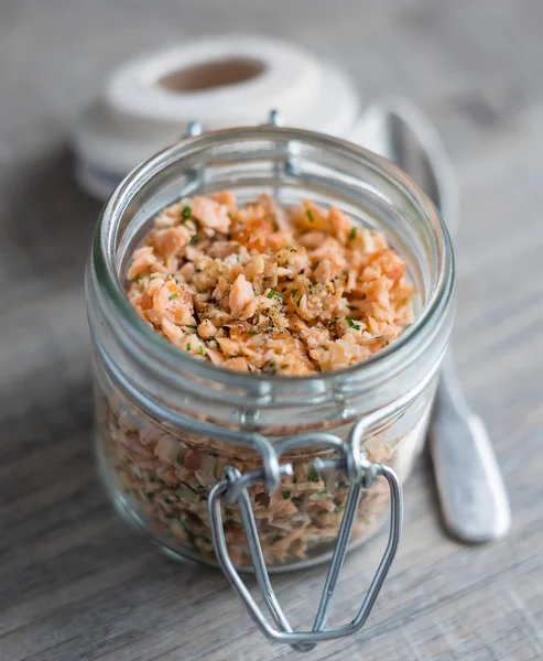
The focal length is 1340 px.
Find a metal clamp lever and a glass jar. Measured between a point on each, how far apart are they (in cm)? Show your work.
Metal clamp lever: pixel (357, 483), depth ≈ 29.6 cm
Glass jar: pixel (258, 411), depth ≈ 29.9 cm
Difference across the image ≈ 2.7 cm
Depth difference = 29.9 − 29.6 = 0.3 cm
Distance = √(difference across the image² + depth difference²) = √(2.7² + 0.3²) = 2.7 cm
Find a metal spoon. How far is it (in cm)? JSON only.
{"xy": [451, 407], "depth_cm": 37.5}
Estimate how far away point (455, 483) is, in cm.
36.2
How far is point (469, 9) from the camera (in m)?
0.538
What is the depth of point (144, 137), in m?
0.425
